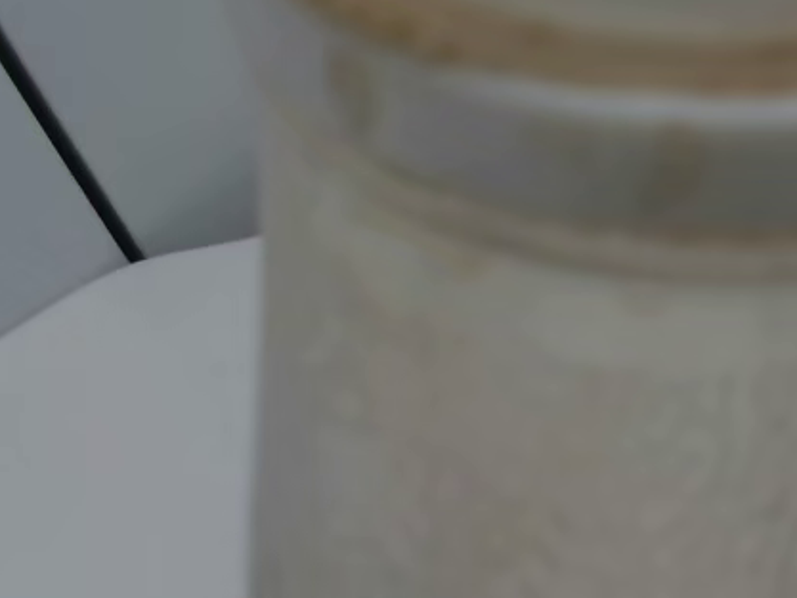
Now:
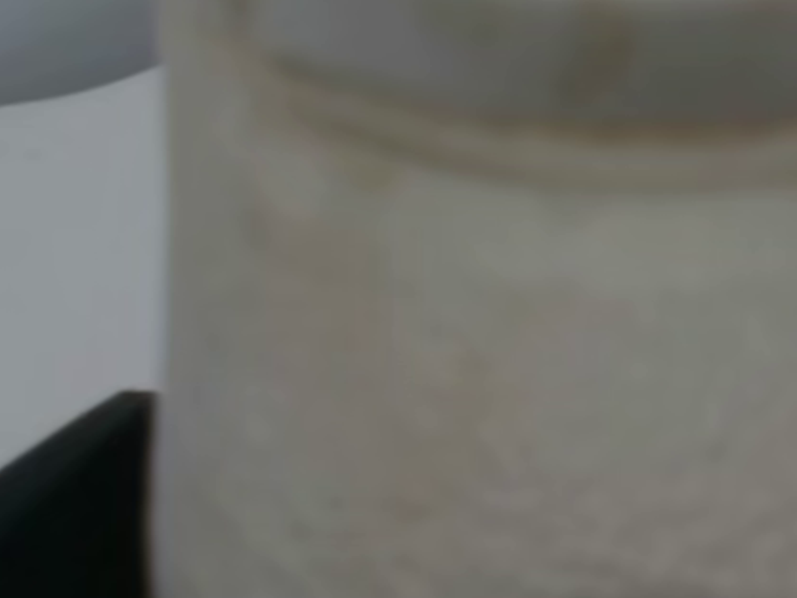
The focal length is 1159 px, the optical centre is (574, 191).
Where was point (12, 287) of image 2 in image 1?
[188, 445]
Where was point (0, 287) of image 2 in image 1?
[179, 445]
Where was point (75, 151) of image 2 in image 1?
[226, 316]
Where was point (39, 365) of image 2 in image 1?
[214, 515]
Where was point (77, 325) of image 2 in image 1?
[240, 478]
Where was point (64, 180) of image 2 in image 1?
[219, 344]
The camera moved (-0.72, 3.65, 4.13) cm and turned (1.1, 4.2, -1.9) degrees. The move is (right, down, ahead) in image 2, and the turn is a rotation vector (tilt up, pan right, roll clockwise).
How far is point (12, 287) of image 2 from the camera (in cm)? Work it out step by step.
In image 1: (188, 445)
Lens distortion: small
With the camera's turn undone = (188, 445) rotated by (-1.1, -4.2, 1.9) degrees = (80, 461)
Disparity in y = 461 - 287 = 174 px
Pixels from centre = 461 - 191 = 270 px
Depth = (focal length * move down - pixels from centre * move ahead) / disparity = (1159 * 3.65 - 270 * 4.13) / 174 = (4230.35 - 1115.1) / 174 = 3115.25 / 174 = 17.9 cm
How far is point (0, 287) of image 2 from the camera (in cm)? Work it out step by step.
In image 1: (179, 445)
Lens distortion: too large to triangulate
Depth: about 18.0 cm
